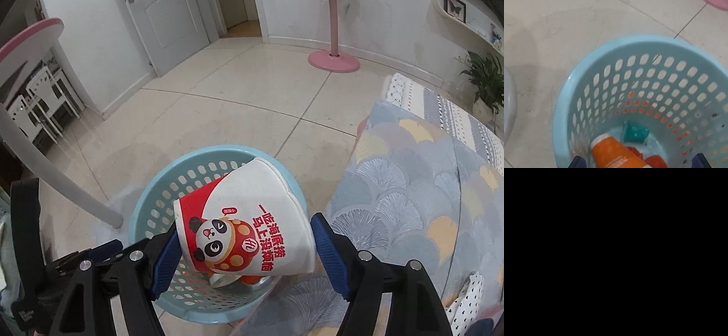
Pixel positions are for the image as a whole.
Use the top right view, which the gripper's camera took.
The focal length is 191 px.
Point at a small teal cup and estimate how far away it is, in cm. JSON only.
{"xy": [635, 133], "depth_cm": 42.4}
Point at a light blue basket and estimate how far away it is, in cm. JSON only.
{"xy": [720, 104], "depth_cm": 29.1}
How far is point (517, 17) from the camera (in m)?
0.606
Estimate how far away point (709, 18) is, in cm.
95.1
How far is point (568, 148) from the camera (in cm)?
16.7
